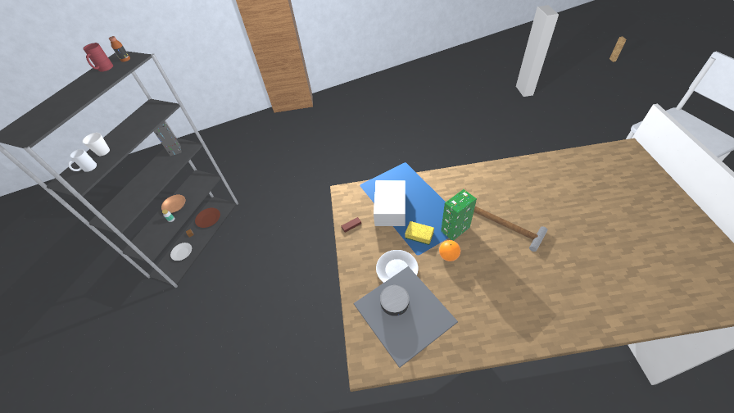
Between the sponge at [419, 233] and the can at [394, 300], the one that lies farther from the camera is the sponge.
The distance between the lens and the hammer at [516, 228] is 1.39m.
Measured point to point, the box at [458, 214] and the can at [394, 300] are 0.42m apart.
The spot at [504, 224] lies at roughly 1.41m from the camera.
